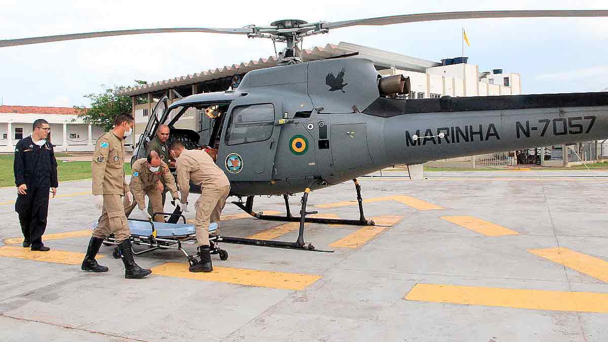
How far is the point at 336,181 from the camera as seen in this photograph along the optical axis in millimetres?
7531

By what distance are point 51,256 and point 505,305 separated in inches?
238

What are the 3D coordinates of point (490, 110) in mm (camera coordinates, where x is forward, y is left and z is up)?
(6707, -2654, 867)

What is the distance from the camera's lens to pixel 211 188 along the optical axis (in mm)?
6188

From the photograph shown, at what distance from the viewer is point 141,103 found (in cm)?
6044

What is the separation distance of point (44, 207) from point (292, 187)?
3822 mm

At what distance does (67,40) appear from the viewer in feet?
21.3

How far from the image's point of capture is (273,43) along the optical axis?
7.63 m

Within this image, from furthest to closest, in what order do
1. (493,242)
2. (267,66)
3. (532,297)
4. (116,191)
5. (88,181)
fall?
(267,66) > (88,181) > (493,242) > (116,191) > (532,297)

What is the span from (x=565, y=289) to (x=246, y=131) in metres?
4.85

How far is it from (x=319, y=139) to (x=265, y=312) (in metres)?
3.42

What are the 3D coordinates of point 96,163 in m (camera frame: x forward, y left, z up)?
(5.73, 2.53, 0.09)

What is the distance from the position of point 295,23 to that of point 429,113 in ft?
7.90

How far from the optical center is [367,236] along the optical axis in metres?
7.79

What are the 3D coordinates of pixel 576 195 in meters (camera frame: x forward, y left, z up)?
(12.59, -7.29, -0.66)

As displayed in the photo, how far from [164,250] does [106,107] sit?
5850cm

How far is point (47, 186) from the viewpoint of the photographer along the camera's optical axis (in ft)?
23.8

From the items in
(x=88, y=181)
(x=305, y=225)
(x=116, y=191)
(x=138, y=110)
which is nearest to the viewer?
(x=116, y=191)

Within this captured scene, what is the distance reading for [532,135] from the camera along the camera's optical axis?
21.4 ft

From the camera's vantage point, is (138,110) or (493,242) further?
(138,110)

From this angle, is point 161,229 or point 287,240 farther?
point 287,240

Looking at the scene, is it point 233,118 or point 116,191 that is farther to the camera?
point 233,118

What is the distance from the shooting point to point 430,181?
723 inches
